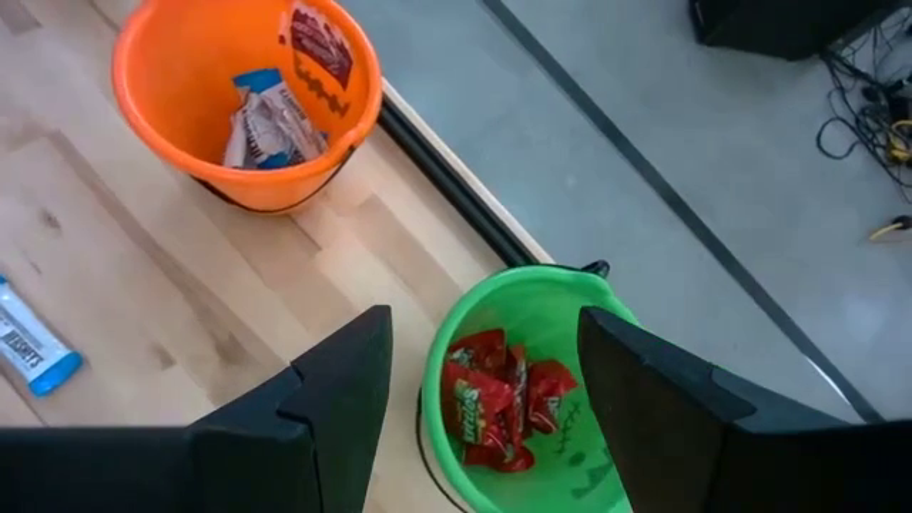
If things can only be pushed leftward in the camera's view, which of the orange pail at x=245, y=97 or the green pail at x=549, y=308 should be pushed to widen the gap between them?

the orange pail

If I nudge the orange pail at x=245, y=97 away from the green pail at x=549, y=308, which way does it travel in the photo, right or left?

left

